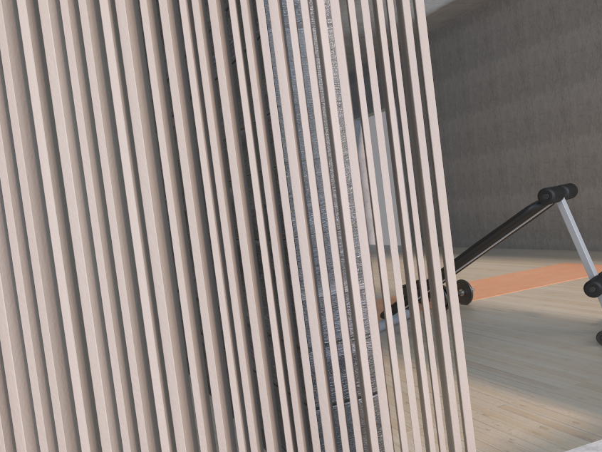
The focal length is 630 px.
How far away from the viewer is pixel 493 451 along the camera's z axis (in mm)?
1934

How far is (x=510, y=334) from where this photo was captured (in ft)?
11.0

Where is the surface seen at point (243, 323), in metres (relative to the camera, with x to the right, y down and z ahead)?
(-0.10, 0.17, 1.08)

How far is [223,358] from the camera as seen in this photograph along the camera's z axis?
1.09 metres

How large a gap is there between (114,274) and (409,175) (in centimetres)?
56

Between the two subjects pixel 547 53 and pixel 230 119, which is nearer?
pixel 230 119

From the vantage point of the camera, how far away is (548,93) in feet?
21.2

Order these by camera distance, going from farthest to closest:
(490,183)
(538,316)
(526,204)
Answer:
(490,183) > (526,204) > (538,316)

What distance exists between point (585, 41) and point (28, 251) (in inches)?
241

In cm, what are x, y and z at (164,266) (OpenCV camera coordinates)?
(-22, 7, 102)

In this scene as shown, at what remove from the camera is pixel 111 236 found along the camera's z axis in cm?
98

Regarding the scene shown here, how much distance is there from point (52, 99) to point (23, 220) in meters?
0.19

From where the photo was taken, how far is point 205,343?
1.04 meters

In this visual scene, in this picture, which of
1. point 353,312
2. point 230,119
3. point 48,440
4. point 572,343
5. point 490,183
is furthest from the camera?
point 490,183

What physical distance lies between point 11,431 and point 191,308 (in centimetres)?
33

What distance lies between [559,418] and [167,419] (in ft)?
5.21

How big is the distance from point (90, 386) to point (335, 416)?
0.84 m

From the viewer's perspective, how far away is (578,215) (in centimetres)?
631

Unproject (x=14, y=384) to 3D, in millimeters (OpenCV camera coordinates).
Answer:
(-425, 235, 924)

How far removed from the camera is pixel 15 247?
928 millimetres

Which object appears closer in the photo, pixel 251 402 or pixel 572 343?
pixel 251 402

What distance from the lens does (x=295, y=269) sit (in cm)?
109

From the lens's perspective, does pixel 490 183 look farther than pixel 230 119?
Yes
